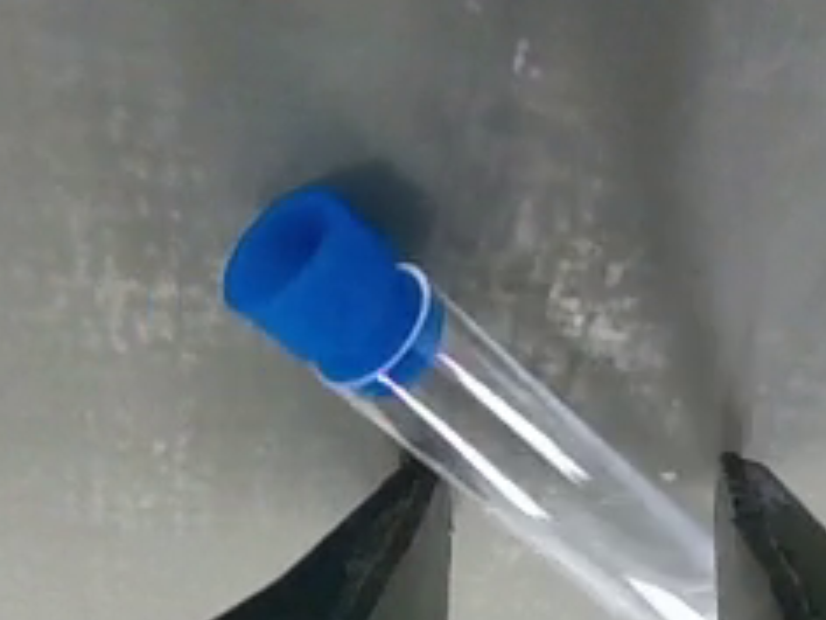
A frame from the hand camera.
The physical length of the blue cap comes to roughly 2.0 cm.
The blue cap is approximately 1.2 cm in width.
